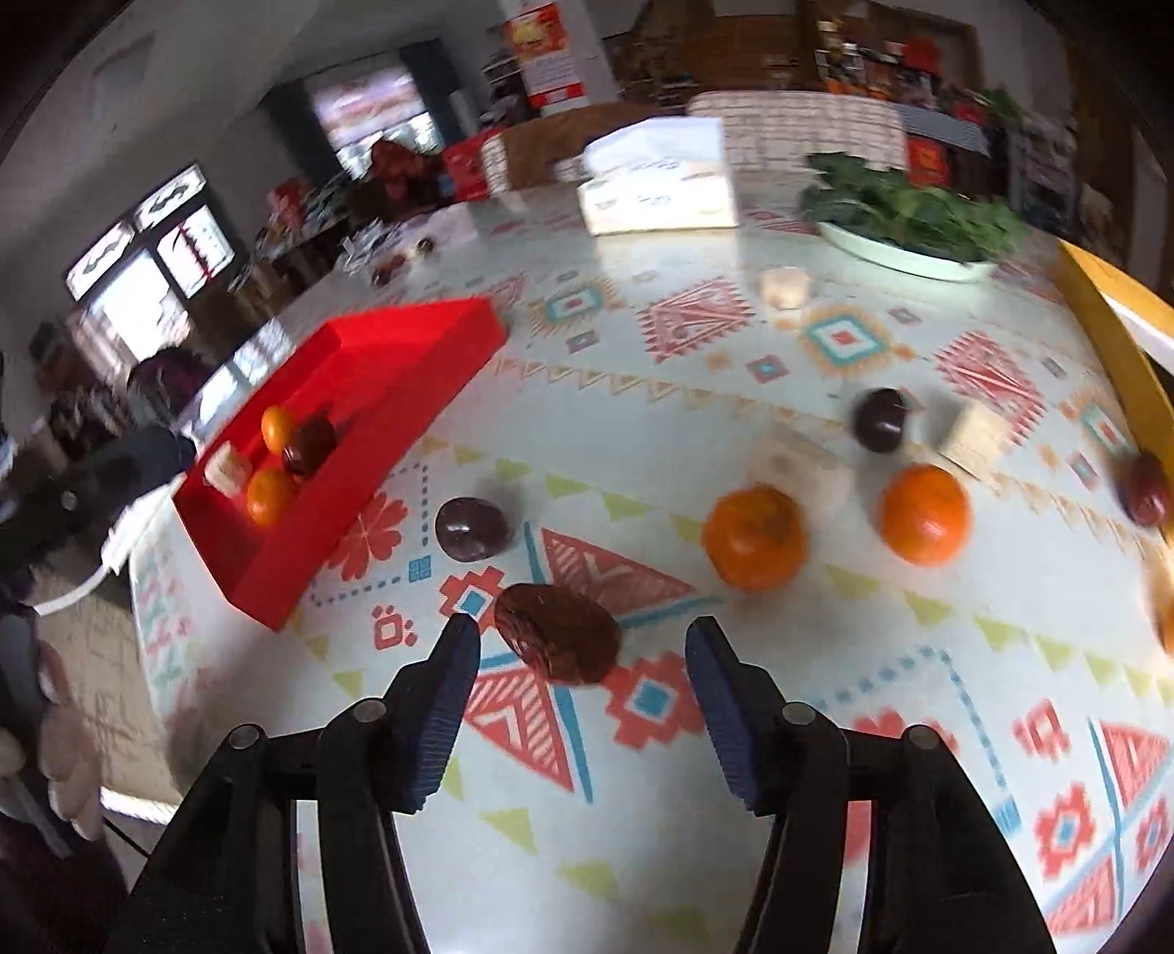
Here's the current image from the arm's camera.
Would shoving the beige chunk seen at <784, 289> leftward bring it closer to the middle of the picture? Yes.
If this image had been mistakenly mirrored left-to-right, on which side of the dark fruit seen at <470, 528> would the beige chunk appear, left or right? Left.
